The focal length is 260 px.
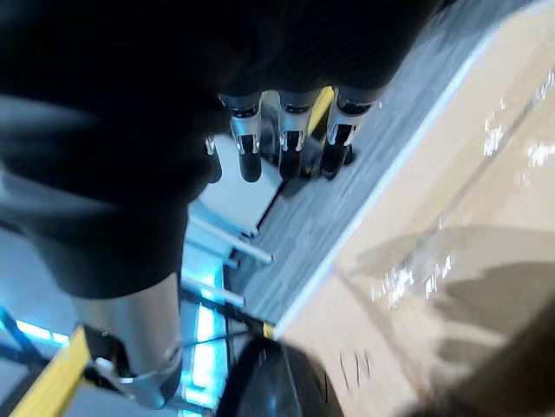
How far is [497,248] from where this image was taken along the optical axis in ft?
0.58

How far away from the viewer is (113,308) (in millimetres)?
78

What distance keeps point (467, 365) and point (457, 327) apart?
2.3 cm

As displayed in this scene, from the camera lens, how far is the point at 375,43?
57mm

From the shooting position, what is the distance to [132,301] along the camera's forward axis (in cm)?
7.9

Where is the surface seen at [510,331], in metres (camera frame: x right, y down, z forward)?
(0.139, 0.066, 0.148)

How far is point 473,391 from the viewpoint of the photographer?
0.15 m

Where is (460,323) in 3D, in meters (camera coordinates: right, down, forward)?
(0.128, 0.071, 0.174)

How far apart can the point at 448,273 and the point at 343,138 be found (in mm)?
138

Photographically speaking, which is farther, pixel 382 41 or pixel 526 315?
pixel 526 315

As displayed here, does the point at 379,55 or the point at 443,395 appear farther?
the point at 443,395

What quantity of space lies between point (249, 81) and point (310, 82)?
0.02 metres

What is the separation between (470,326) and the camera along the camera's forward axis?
16.8 centimetres

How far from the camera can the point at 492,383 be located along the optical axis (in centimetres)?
14.4

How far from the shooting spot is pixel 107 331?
8.4cm

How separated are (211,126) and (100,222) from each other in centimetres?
3.4

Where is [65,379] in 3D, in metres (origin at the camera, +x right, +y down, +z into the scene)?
(-0.375, 0.296, 0.472)

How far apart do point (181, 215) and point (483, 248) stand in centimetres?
21.0

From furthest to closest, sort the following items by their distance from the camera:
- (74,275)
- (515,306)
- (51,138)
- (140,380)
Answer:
(515,306), (140,380), (74,275), (51,138)

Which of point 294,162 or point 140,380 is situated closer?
point 140,380

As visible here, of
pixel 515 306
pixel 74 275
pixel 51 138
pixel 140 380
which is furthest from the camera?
pixel 515 306

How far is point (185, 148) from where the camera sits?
0.193ft
